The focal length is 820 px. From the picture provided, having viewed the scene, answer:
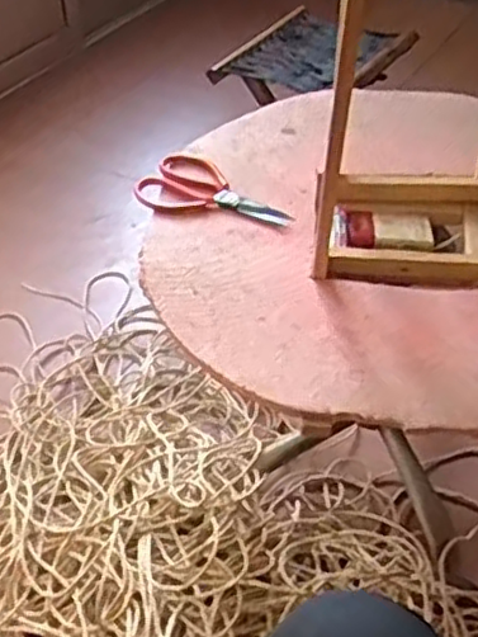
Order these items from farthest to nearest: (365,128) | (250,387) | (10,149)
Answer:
(10,149)
(365,128)
(250,387)

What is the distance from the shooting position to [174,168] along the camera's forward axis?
95.8 cm

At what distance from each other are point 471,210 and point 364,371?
284mm

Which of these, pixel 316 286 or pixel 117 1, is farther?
pixel 117 1

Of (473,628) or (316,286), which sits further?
(473,628)

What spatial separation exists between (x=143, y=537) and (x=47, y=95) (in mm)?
1271

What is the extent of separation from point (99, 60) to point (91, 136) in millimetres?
274

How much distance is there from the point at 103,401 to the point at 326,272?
50.0cm

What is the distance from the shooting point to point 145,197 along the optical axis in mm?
936

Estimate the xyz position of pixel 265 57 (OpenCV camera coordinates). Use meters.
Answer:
(0.046, -0.454, 1.420)

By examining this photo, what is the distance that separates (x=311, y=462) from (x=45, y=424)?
1.236ft

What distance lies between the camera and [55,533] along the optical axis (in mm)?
991

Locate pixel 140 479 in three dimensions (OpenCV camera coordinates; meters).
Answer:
(-0.123, 0.199, 1.024)

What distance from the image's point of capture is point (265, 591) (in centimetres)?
90.8

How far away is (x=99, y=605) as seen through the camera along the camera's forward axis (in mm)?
906

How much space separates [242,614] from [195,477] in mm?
158

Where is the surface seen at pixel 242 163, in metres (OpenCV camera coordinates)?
(0.004, -0.183, 0.962)

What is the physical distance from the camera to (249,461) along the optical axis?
1029 mm

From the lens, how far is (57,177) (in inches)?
65.86

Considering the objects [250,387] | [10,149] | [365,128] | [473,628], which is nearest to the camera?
[250,387]

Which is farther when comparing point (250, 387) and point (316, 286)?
point (316, 286)

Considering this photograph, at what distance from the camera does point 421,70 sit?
1506mm

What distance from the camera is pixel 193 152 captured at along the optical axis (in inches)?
38.43
